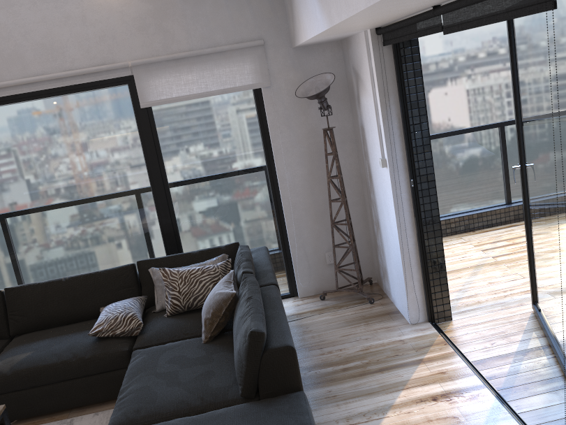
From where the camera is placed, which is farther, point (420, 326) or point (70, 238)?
point (70, 238)

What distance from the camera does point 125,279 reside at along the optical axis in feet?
15.2

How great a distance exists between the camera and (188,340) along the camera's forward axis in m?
3.90

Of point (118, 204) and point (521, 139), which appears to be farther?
point (118, 204)

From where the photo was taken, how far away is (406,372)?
3734 millimetres

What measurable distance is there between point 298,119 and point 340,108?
353mm

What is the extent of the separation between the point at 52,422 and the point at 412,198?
2.72 m

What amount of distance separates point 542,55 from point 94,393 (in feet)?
10.8

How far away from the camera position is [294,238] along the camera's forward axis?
5.20 m

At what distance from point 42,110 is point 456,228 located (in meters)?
4.08

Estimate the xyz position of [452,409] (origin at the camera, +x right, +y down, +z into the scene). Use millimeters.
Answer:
(901, 1048, 3254)

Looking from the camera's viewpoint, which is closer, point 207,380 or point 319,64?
point 207,380

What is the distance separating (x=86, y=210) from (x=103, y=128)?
2.20ft

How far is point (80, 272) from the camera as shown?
5.17m

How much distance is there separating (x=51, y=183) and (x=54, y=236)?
1.42 ft

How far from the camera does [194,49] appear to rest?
482cm

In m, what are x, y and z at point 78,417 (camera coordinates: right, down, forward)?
(-1.28, 1.28, 3.93)

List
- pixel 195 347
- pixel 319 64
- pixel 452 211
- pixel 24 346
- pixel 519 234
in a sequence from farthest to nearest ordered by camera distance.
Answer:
pixel 452 211
pixel 519 234
pixel 319 64
pixel 24 346
pixel 195 347

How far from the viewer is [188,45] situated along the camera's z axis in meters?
4.81

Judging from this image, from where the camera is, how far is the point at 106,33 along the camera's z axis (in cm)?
474

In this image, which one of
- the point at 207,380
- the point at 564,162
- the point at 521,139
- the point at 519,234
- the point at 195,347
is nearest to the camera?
the point at 564,162

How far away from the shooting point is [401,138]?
4.11 meters

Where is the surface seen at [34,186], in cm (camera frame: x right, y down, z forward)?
(-197, -21, 500)
